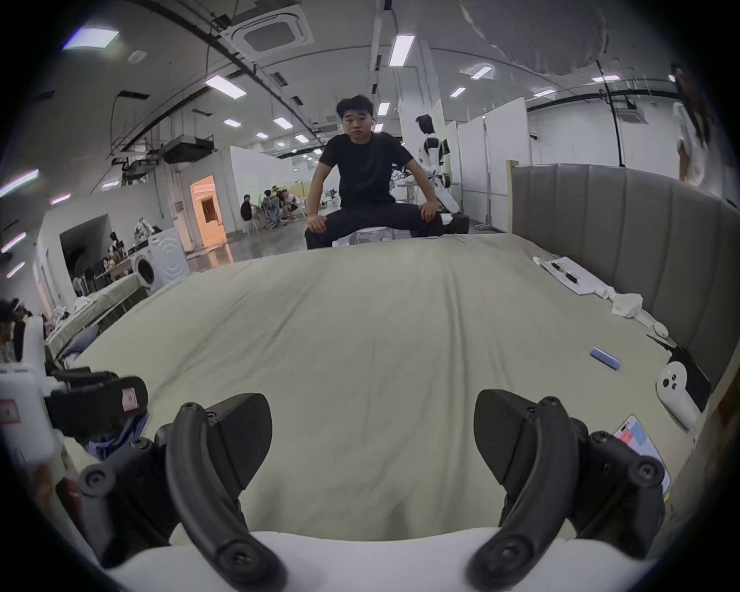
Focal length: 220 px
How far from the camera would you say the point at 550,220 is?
approximately 62.1 centimeters
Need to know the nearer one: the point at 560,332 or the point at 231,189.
the point at 560,332
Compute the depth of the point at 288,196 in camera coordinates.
approximately 596.7 centimeters
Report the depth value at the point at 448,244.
approximately 86.0 centimeters
